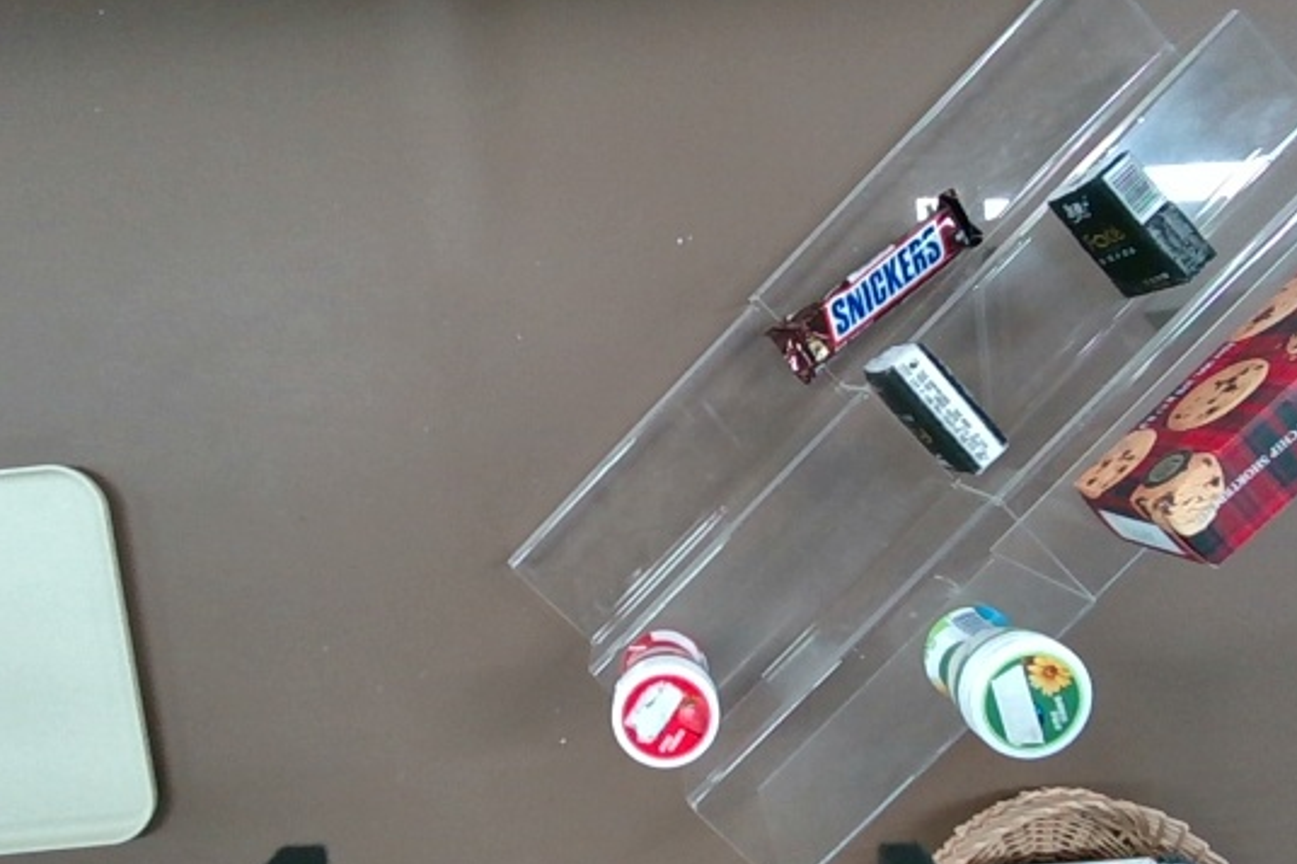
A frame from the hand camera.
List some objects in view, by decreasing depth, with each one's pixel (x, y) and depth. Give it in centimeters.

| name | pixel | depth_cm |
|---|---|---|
| chocolate candy bar | [816, 332] | 51.9 |
| small black box | [1140, 238] | 45.9 |
| white red yogurt bottle | [666, 712] | 43.0 |
| white green yogurt bottle | [1024, 693] | 37.8 |

